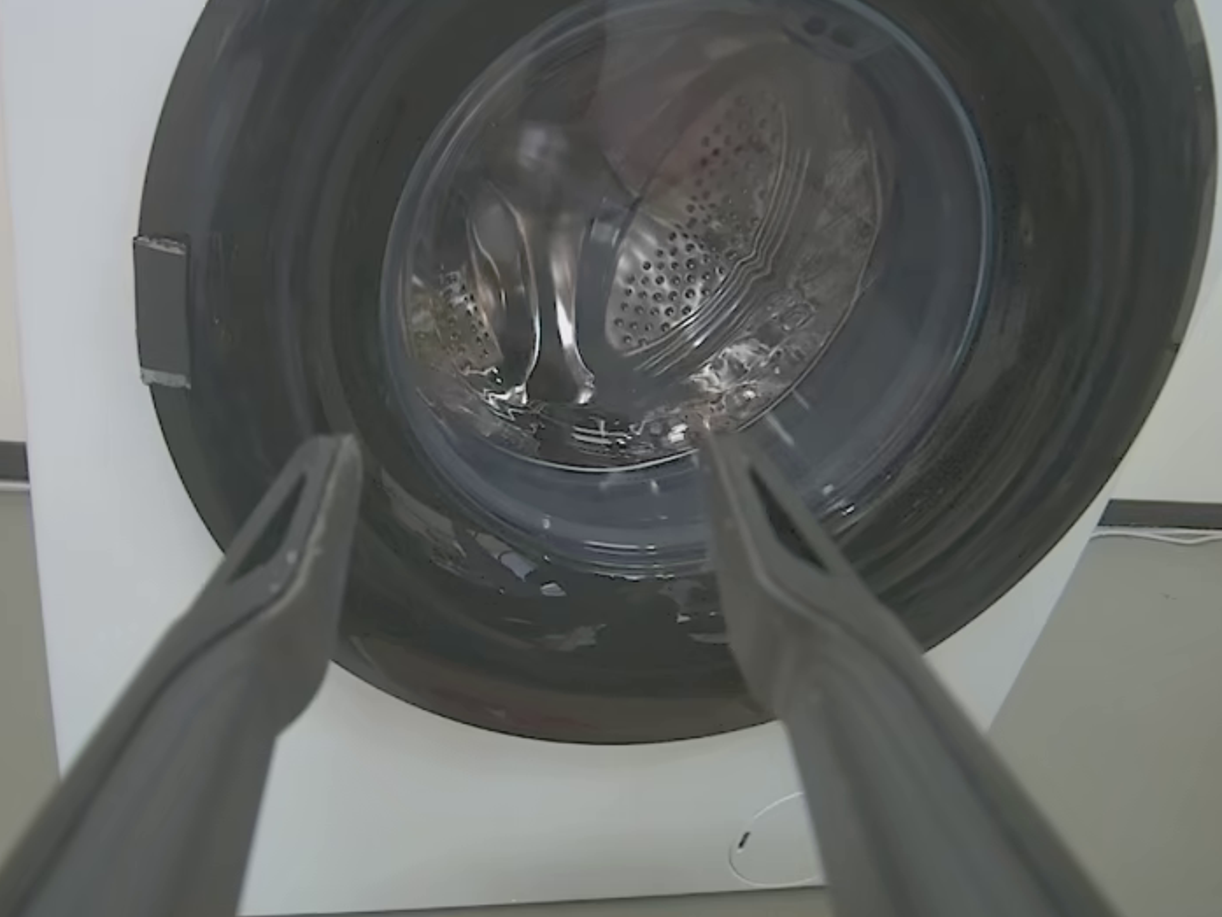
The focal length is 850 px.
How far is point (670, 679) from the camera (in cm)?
45.2
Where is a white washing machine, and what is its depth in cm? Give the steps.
Location: (647, 88)
Edge pixels: (21, 319), (1187, 319)
Span in the image = 1187 − 21 = 1166 px
True span ≈ 54.8 cm
Depth = focal length × true span ÷ span in the image = 850 × 54.8 ÷ 1166 = 39.9 cm
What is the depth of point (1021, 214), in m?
0.410
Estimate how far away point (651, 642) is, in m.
0.449
